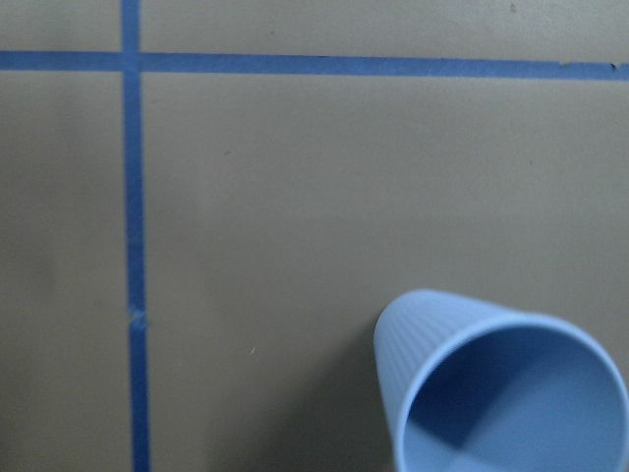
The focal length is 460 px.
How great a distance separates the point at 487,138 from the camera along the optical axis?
25.0 centimetres

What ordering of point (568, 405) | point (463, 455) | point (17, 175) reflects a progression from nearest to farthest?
1. point (568, 405)
2. point (463, 455)
3. point (17, 175)

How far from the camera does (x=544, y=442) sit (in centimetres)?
18.3

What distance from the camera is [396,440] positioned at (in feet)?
0.484

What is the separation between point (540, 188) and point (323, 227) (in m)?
0.123

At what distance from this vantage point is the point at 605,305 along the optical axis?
0.262 m

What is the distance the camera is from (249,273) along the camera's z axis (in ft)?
0.815

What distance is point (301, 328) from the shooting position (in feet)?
0.828

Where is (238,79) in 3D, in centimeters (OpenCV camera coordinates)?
(-4.0, -8.4, 24.0)

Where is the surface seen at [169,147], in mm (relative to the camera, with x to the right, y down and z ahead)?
(-77, -48, 241)

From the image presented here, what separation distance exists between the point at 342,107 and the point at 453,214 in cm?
8.4

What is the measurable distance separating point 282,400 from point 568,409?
0.466ft

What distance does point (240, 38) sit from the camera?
0.783 feet

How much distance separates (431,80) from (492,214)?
8.1cm

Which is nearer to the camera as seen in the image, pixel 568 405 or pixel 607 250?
pixel 568 405

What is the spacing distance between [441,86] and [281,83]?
0.283 feet

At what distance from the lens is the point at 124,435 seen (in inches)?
9.87

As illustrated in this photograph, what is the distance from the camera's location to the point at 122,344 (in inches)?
9.72

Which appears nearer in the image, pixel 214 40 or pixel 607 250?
pixel 214 40

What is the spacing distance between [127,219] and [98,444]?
125 millimetres

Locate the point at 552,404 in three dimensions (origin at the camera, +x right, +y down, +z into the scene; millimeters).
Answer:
(96, 67, 184)

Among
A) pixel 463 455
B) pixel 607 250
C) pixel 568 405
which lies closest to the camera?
pixel 568 405
